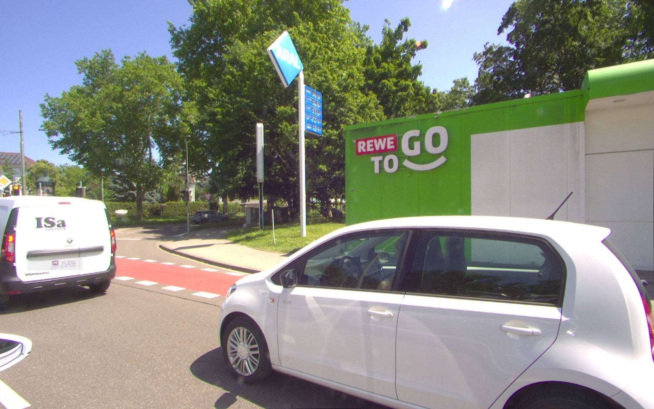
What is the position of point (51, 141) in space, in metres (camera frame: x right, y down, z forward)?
(-31.40, -7.59, 38.11)

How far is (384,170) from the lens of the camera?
957cm

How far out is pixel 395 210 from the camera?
9.47 meters

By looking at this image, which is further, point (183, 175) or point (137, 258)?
point (183, 175)

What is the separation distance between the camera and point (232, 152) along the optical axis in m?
21.3

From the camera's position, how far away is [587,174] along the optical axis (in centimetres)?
723

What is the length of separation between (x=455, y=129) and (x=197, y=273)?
7.46m

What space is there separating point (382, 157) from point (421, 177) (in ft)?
4.03

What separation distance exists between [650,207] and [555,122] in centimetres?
246

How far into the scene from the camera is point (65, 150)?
36346 millimetres

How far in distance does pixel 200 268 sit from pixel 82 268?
3516 mm

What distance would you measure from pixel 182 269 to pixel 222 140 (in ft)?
59.1

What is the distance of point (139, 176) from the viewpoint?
39.0 meters

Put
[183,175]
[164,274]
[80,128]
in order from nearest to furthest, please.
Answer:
[164,274], [80,128], [183,175]

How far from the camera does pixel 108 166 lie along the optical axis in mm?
40941

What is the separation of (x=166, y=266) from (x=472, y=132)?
9064mm

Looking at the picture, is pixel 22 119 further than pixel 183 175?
No

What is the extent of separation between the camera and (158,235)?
74.1ft

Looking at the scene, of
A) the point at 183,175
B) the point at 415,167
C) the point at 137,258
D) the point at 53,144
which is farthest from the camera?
the point at 183,175

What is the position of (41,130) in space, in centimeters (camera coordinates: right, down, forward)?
(-2858, -768, 3345)

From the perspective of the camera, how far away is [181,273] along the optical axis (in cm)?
837

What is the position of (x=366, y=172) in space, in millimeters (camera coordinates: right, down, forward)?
(1152, -1098, 9933)

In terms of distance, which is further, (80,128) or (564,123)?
(80,128)
